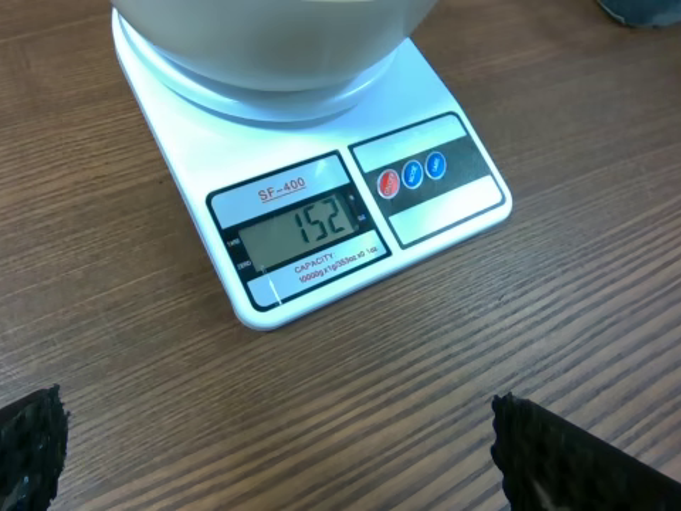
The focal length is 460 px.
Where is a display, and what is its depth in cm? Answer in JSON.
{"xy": [307, 227], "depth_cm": 20.1}
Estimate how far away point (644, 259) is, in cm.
25.5
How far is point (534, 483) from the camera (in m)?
0.08
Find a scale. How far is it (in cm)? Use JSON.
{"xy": [338, 179], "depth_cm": 21.1}
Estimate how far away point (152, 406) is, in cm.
18.0
